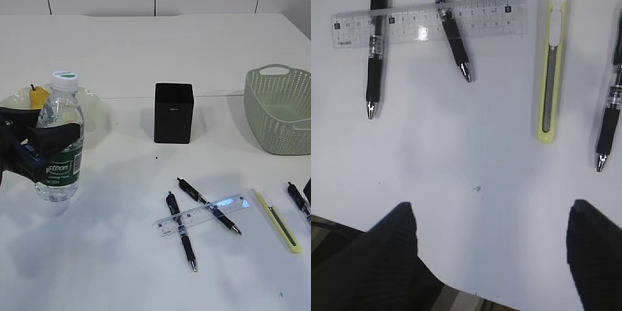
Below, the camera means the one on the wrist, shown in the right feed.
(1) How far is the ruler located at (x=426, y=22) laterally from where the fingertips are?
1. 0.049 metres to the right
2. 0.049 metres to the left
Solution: 2
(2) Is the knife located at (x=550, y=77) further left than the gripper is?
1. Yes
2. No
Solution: 2
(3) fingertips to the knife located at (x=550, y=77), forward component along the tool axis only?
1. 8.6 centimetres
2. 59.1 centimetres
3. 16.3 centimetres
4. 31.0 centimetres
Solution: 3
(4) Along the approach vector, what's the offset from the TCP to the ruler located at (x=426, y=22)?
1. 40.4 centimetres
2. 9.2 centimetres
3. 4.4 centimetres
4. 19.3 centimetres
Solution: 4
